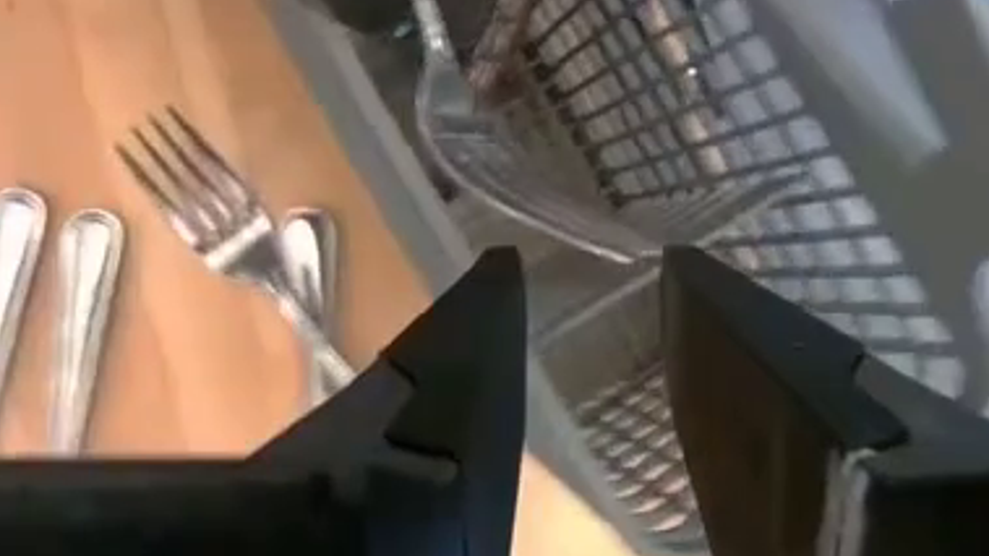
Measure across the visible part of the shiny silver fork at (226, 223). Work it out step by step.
True size ~ 9.9 cm
Edges: (137, 126), (320, 326)
Size in pixels = sqrt((320 - 137)**2 + (326 - 126)**2) = 271 px
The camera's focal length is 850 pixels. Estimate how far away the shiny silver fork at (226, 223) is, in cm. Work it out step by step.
Depth = focal length * true size / size in pixels = 850 * 9.9 / 271 = 31.1 cm
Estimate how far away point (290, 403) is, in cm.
30.7
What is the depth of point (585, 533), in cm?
32.6
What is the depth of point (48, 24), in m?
0.30
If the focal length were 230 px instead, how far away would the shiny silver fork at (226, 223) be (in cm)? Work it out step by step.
Depth = focal length * true size / size in pixels = 230 * 9.9 / 271 = 8.4 cm
